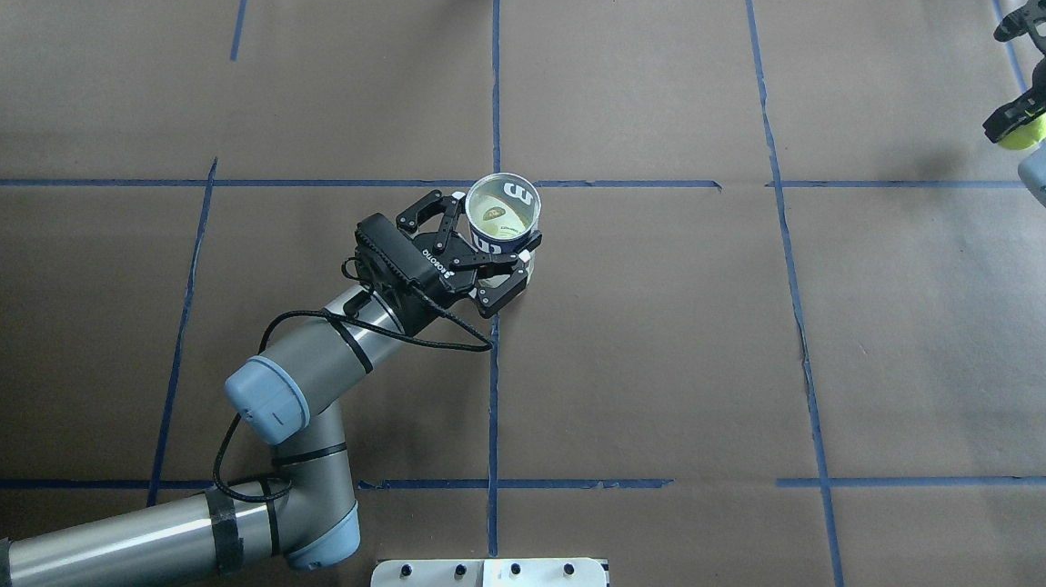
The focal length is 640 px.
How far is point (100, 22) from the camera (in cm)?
98.6
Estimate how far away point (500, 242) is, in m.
0.658
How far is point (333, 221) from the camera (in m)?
0.877
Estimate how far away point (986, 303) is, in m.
0.838
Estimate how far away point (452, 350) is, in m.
0.810
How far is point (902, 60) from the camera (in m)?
0.978
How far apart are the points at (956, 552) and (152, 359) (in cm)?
99.5
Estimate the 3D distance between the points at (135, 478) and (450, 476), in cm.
37.4
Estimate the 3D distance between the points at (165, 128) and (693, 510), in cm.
88.6
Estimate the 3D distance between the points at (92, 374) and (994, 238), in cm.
120.1
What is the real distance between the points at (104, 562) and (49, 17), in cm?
87.0
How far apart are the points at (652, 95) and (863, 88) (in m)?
0.322
